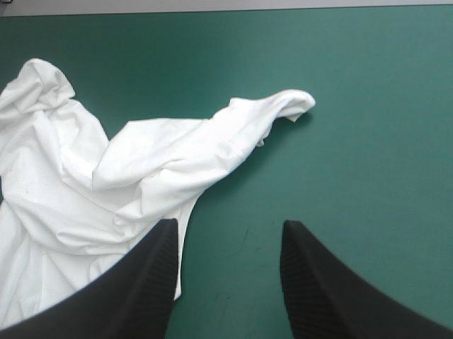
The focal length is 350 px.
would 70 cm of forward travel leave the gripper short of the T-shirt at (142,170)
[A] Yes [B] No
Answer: [B]
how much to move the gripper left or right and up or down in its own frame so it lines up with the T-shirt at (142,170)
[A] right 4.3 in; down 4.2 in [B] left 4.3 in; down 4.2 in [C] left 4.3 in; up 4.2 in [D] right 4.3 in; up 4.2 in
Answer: [B]
